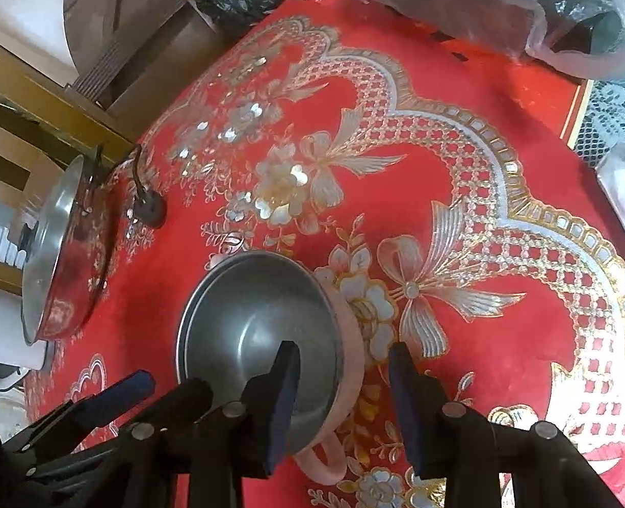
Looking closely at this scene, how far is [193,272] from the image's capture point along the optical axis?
0.240 metres

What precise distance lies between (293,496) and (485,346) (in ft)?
0.456

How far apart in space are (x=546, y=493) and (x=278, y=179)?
0.224 metres

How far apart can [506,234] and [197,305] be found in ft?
0.546

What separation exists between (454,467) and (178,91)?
840 millimetres

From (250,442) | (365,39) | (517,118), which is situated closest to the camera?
(250,442)

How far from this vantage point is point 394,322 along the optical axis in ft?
0.495

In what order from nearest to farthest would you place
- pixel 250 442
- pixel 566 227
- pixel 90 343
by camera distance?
pixel 250 442
pixel 566 227
pixel 90 343

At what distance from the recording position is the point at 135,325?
10.56 inches

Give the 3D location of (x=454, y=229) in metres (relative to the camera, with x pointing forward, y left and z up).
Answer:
(0.149, -0.072, 0.013)

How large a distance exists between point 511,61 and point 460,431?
0.228 metres

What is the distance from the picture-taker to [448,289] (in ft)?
0.465

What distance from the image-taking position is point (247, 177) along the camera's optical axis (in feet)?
0.789

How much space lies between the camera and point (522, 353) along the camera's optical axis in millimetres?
114

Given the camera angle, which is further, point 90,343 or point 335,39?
point 90,343

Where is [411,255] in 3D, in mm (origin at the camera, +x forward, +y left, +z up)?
(156, -51, 0)

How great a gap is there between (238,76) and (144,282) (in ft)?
0.796

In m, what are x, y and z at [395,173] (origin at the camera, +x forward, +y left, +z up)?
(0.175, -0.048, 0.048)

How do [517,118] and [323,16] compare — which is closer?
[517,118]

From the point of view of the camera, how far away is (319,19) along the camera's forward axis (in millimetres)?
281

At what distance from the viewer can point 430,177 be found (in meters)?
0.164

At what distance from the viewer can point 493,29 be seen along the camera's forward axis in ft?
0.474

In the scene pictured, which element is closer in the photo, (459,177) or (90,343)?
(459,177)
